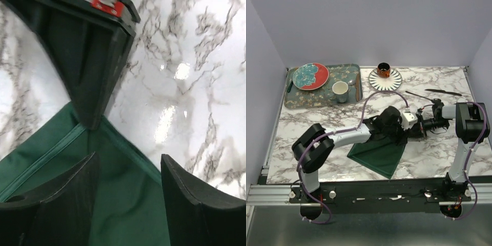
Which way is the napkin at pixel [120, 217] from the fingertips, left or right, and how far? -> 0.011 m to the left
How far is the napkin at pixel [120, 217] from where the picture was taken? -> approx. 0.214 m
